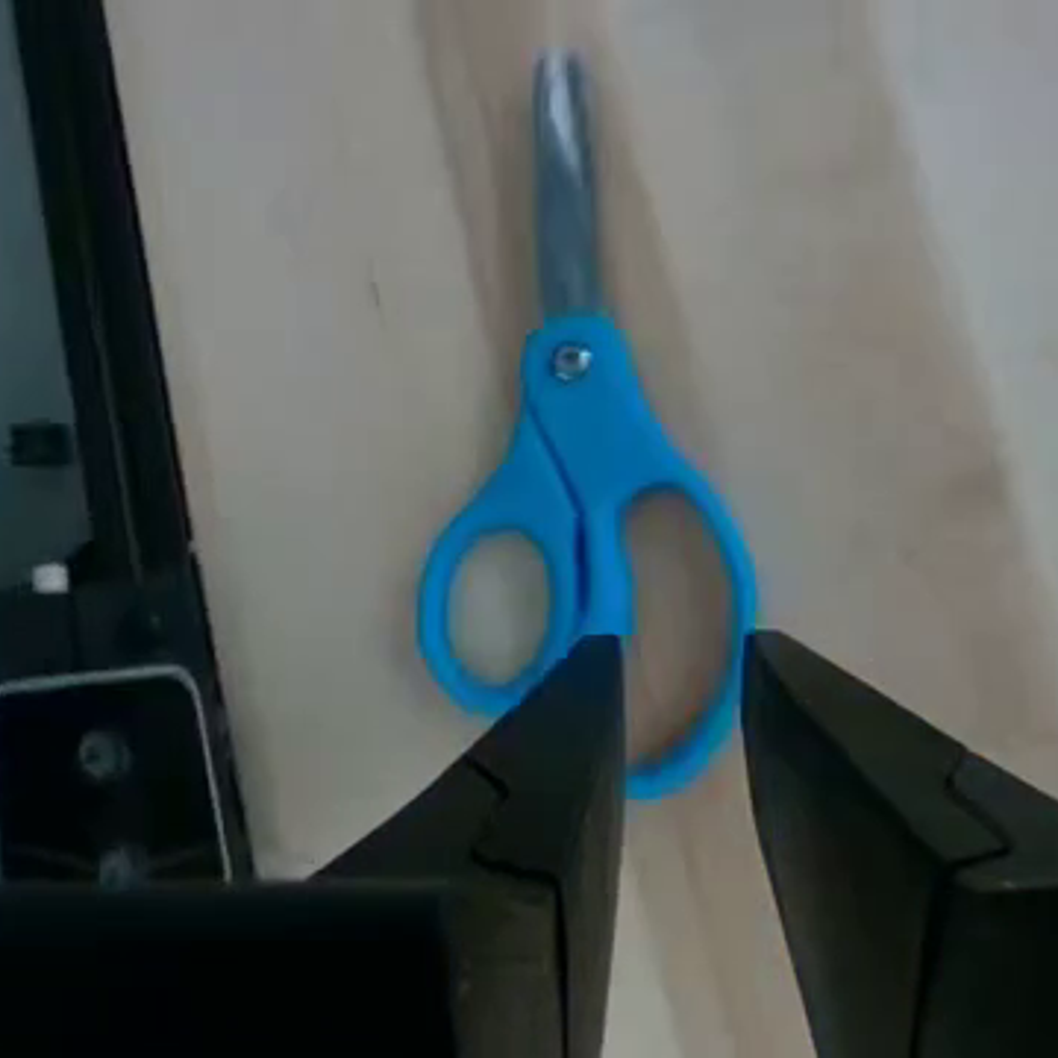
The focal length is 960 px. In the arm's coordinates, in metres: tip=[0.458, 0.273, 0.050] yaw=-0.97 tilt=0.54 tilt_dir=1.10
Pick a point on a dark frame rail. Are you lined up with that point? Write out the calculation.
Dark frame rail: pixel (116, 442)
Going straight down, the gripper lands at: (754, 668)
Offset right in the image ≈ -0.120 m
Offset up in the image ≈ 0.041 m
Image right, in the arm's axes = (cos(yaw), sin(yaw)) = (cos(-0.97), sin(-0.97)) = (0.565, -0.825)
Image up, in the arm's axes = (-sin(yaw), cos(yaw)) = (0.825, 0.565)
Move = offset right × image right + offset up × image up = -0.120 × (0.565, -0.825) + 0.041 × (0.825, 0.565) = (-0.034, 0.122) m
New position = tip + move = (0.458, 0.273) + (-0.034, 0.122) = (0.424, 0.395) m
Distance to move = √((-0.034)² + 0.122²) = 0.127 m
Lined up (within 0.02 m)? 0.127 ≥ 0.02, so no
